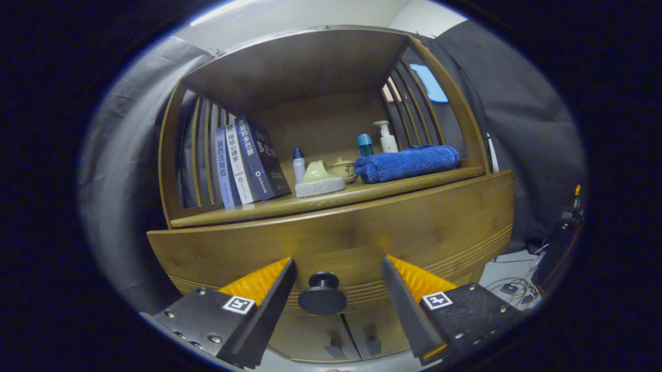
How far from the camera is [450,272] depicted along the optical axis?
0.496ft

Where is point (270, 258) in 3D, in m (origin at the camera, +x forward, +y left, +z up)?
(0.149, 0.060, -0.080)

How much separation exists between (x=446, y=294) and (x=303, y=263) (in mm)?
128

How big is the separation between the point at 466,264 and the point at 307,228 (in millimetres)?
210

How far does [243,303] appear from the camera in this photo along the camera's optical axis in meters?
0.063

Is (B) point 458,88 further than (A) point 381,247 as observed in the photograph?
Yes

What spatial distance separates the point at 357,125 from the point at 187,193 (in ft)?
2.108

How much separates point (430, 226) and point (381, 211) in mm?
61

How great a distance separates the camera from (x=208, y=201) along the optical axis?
356 mm

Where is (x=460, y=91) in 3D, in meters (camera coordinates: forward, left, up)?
(0.196, -0.225, 0.200)

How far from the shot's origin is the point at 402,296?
82mm

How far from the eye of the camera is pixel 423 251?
0.506ft

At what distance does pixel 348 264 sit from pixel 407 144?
47.2 cm

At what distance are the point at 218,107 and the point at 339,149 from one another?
1.413ft

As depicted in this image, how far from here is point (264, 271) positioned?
118 millimetres

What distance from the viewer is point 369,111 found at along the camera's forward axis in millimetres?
535

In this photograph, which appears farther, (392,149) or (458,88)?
(392,149)

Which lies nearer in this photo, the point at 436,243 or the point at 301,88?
the point at 436,243

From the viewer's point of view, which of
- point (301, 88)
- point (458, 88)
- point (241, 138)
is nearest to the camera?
point (458, 88)

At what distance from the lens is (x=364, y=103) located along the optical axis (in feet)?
1.755

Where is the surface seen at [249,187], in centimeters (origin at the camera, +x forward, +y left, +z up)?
(37.9, 19.2, -0.2)

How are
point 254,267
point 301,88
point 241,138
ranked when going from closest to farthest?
point 254,267
point 241,138
point 301,88

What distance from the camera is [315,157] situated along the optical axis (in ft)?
1.749
